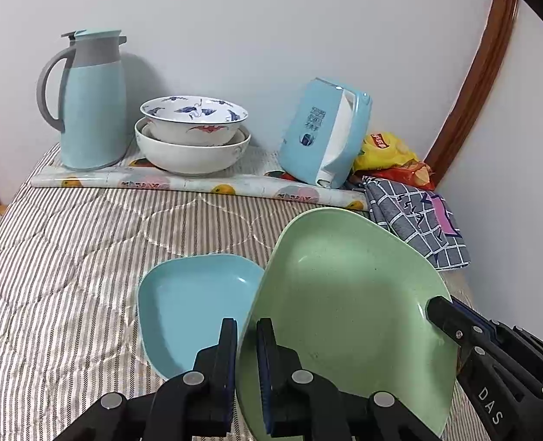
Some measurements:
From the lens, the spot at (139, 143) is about 357 mm away.
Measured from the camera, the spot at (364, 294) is 156 mm away.
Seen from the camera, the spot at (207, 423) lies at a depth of 55 mm.
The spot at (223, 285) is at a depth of 282 mm.
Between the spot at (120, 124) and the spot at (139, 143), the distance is 75 mm.
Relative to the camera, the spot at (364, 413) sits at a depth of 58 mm.
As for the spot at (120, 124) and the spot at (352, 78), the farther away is the spot at (352, 78).
